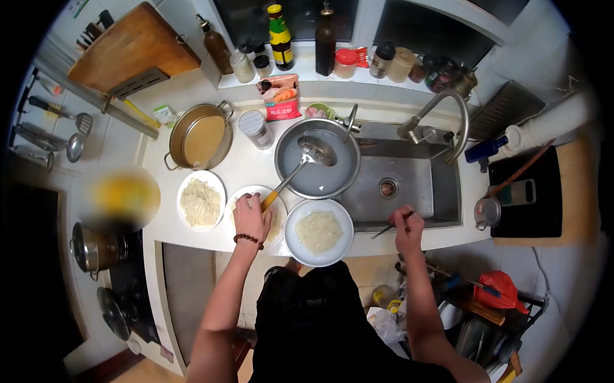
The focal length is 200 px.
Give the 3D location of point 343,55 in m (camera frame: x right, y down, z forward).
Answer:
(0.114, -0.433, 0.518)

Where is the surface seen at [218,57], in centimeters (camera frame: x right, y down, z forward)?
(-33.0, -49.1, 56.1)

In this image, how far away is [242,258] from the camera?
0.429m

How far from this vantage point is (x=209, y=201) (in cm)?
70.0

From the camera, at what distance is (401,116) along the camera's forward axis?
0.740 meters

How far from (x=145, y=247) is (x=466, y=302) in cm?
148.6

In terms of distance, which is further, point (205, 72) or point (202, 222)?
point (202, 222)

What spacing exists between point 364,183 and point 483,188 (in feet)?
2.084

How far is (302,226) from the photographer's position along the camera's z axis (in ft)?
2.225

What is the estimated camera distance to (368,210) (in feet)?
3.009

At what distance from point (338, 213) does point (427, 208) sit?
1.808ft

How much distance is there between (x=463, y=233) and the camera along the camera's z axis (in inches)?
25.81

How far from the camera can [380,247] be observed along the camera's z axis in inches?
27.77

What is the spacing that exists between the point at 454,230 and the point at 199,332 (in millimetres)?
951

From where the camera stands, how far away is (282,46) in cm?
50.4

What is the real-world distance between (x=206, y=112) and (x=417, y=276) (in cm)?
90.1

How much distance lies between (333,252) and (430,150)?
703 mm

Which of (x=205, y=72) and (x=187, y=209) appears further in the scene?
(x=187, y=209)

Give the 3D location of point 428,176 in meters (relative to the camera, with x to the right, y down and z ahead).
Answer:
(0.638, -0.075, 0.910)

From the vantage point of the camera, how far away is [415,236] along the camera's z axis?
1.240 feet
